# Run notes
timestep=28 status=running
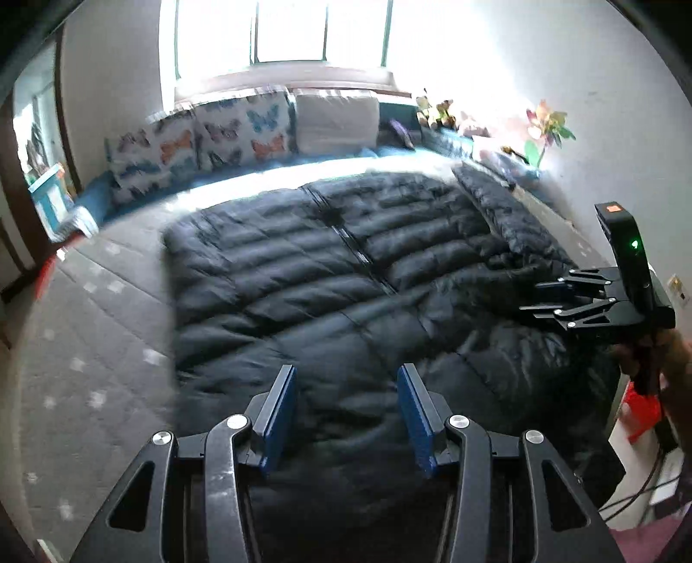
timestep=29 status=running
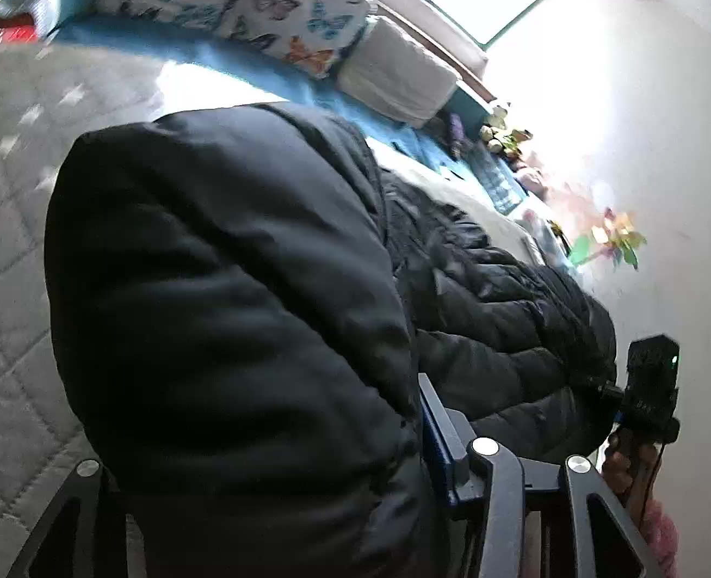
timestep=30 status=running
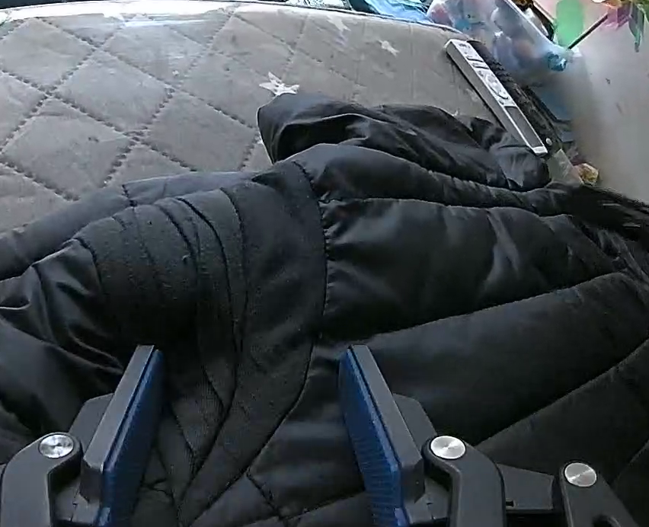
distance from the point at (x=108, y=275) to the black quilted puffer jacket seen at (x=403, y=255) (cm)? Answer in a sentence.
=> That's roughly 10.0 centimetres.
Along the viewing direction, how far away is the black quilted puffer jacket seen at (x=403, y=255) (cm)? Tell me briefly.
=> Looks like 16.7 centimetres.
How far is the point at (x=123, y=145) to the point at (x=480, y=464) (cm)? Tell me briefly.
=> Roughly 22.6 centimetres in a straight line.
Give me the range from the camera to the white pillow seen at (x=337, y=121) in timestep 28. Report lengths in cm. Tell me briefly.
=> 148.2 centimetres, roughly.
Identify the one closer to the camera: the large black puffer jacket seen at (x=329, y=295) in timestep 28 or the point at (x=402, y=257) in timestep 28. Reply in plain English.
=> The large black puffer jacket seen at (x=329, y=295) in timestep 28, by the look of it.
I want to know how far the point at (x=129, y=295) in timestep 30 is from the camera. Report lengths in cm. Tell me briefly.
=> 12.7 centimetres.
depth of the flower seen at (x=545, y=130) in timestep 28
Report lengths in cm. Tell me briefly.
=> Somewhere near 87.5 centimetres.
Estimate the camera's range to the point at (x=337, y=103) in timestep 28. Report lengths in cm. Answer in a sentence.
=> It's roughly 140.2 centimetres from the lens.
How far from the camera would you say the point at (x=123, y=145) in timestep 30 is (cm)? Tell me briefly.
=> 22.7 centimetres from the camera.
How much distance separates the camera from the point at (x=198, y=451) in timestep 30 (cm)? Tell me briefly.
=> Roughly 12.5 centimetres from the viewpoint.
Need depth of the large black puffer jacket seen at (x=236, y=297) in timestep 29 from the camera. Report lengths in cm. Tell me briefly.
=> Roughly 6.3 centimetres from the viewpoint.
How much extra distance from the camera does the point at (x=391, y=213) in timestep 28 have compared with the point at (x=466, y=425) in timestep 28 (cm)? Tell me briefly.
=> Estimated 26.0 centimetres.
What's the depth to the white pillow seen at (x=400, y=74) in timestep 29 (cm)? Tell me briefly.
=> Roughly 145.5 centimetres from the viewpoint.
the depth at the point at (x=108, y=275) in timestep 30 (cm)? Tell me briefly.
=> Close to 12.5 centimetres.
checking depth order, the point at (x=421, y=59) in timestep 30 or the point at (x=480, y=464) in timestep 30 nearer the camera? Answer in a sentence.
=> Pretty sure it's the point at (x=480, y=464) in timestep 30.
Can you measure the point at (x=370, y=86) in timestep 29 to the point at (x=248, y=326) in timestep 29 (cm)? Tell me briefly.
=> Looks like 174.6 centimetres.
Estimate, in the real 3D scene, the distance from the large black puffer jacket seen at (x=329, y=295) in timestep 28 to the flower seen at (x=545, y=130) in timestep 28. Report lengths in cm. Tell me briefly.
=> Just about 151.8 centimetres.
